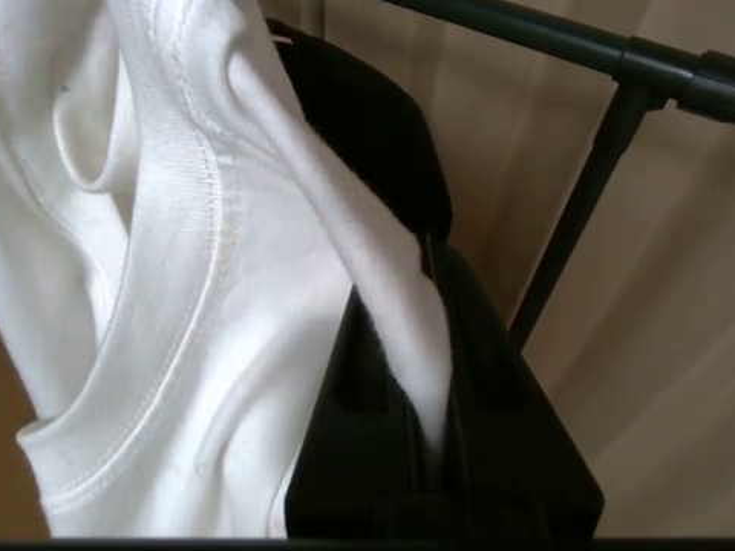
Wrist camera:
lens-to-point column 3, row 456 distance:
1.190 m.
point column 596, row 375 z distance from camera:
0.792 m.
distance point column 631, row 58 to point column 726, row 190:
0.336 m.
